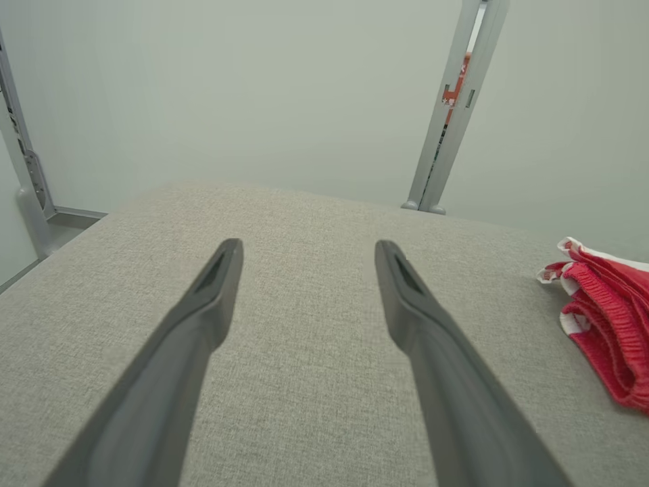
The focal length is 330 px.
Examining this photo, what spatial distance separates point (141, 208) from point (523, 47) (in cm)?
72.6

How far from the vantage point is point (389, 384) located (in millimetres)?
236

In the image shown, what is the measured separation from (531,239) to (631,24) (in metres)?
0.505

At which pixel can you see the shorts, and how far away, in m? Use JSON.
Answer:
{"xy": [643, 339], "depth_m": 0.239}

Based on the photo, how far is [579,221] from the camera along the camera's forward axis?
802 millimetres

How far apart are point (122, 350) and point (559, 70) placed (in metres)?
0.835

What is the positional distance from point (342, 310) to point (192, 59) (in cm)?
66.9

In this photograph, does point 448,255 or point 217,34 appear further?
point 217,34

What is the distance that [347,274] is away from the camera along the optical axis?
32.4 centimetres

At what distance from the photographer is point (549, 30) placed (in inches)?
23.95

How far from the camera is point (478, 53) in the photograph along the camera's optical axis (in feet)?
2.093

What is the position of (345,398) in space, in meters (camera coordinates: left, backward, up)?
(-0.014, -0.224, -0.103)

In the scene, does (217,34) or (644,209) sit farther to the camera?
(644,209)

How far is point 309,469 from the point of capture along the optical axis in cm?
18.9

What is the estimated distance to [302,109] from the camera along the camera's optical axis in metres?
0.715

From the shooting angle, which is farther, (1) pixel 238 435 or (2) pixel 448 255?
(2) pixel 448 255

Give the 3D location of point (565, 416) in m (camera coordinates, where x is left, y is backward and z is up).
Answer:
(-0.163, -0.233, -0.118)

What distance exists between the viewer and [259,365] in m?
0.234
